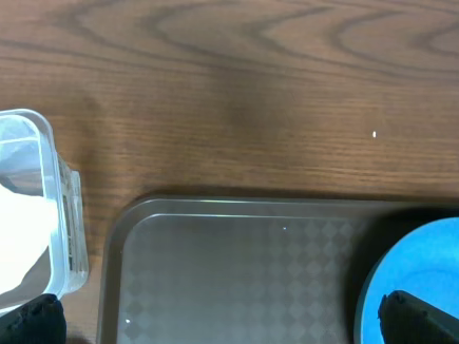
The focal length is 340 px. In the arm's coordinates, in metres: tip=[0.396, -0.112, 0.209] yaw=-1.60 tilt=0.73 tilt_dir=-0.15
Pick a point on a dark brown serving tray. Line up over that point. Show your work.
Dark brown serving tray: pixel (234, 272)
Spot straight below the gripper: (190, 293)
Gap right in the picture: about 0.039 m
Gap up in the picture: about 0.018 m
Picture right, in the arm's axes = (cos(yaw), sin(yaw)) = (cos(-1.60), sin(-1.60)) = (-0.029, -1.000)
Picture up, in the arm's axes = (-sin(yaw), cos(yaw)) = (1.000, -0.029)
Move = gap right * picture right + gap up * picture up = 0.039 * (-0.029, -1.000) + 0.018 * (1.000, -0.029) = (0.017, -0.040) m
Goal = tip + move = (0.396, -0.112) + (0.017, -0.040) = (0.413, -0.152) m
Distance to move = sqrt(0.017^2 + (-0.040)^2) = 0.043 m
Lined up before moving (within 0.02 m)? 0.043 >= 0.02, so no
